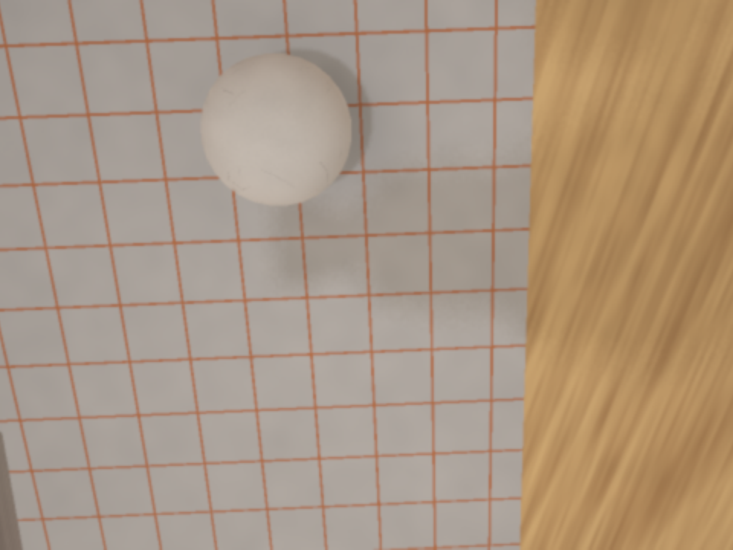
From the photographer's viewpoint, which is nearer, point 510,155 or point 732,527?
point 510,155

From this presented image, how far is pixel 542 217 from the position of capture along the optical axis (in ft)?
0.77

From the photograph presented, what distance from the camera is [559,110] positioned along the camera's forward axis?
8.80 inches

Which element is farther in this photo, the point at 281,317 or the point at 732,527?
the point at 732,527

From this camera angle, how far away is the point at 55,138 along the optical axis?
0.23m

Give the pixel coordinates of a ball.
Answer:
[275,129]

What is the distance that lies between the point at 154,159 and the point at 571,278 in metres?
0.14

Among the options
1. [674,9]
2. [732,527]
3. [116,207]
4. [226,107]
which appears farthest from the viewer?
[732,527]

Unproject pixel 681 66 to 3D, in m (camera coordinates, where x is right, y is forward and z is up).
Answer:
(0.099, 0.219, 0.065)

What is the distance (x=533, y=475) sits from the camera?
267mm

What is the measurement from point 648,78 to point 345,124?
9.9 cm

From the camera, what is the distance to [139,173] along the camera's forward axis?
0.23m

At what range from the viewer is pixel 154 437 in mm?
262

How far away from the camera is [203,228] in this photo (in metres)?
0.24

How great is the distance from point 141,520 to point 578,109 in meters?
0.22

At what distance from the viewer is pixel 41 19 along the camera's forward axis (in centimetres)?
21.6

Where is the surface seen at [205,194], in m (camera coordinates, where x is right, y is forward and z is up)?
(-0.052, 0.233, 0.026)

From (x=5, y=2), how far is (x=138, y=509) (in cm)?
18.1
